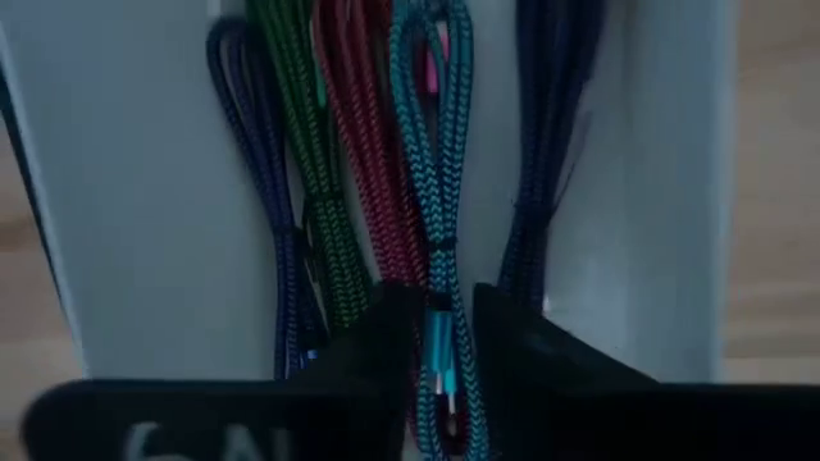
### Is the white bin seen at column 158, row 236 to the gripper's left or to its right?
left

